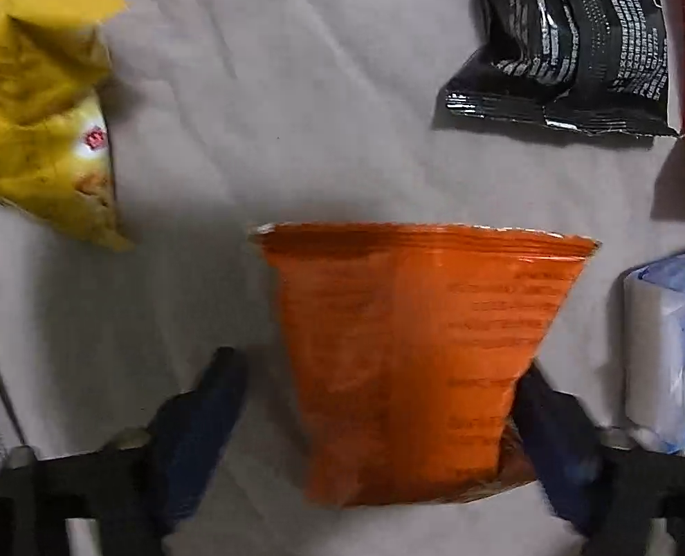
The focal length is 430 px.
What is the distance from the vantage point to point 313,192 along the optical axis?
112 millimetres

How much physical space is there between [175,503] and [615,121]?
0.482 feet

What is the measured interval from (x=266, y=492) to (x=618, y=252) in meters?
0.15

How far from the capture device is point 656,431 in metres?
0.12

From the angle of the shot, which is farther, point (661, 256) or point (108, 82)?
point (661, 256)

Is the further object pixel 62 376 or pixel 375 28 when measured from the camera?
pixel 62 376

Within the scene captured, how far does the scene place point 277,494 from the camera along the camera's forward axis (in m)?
0.14

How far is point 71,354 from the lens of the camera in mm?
119

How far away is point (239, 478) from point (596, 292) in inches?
5.38

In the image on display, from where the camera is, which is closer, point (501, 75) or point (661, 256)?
point (501, 75)

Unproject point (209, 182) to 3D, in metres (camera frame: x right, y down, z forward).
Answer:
(-0.036, -0.025, 0.109)

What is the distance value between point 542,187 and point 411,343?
0.07 m

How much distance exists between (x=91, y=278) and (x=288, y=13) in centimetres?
9.5

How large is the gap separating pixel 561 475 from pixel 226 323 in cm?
9.4

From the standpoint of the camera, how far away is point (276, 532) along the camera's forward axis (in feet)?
0.47

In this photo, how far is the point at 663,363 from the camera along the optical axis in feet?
0.37

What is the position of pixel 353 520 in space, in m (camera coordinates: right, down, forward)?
(0.003, 0.092, 0.142)

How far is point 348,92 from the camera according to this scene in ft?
0.34

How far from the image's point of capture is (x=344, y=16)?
0.10m

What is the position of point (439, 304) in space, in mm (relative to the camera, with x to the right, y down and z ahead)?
(19, 5, 81)

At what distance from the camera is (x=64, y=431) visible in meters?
0.13
